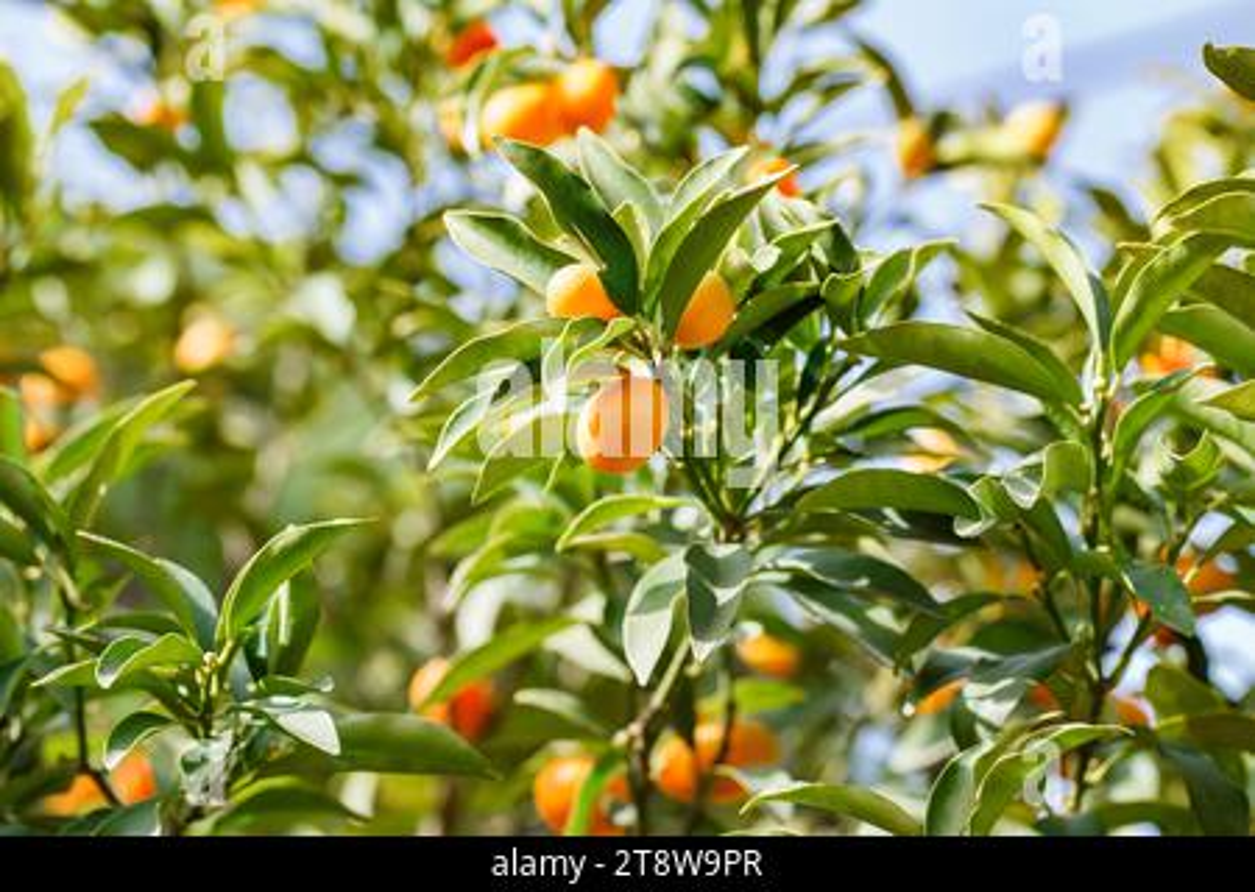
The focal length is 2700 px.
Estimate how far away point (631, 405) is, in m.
0.865
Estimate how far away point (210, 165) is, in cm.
130.6
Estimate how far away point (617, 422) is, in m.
0.866
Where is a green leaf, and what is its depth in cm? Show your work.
Location: (966, 358)
Opposite edges: (840, 341), (1077, 388)
Size in pixels = √((1077 − 840)² + (388 − 341)²) = 242 px
Actual size ≈ 8.0 cm
Depth = focal length × actual size ÷ size in pixels = 2700 × 8.0 ÷ 242 = 89.3 cm
